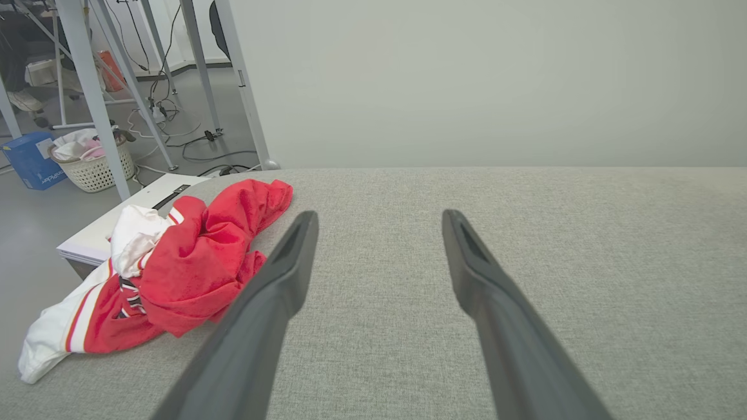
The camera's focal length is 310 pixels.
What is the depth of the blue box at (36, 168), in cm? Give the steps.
Real size ≈ 21.9 cm
Opposite edges: (23, 136), (45, 189)
Size in pixels = sqrt((45 - 23)^2 + (189 - 136)^2) = 57 px
Depth = focal length * real size / size in pixels = 310 * 21.9 / 57 = 119.1 cm
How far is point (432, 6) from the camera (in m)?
0.522
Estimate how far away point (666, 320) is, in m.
0.232
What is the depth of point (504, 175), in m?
0.433
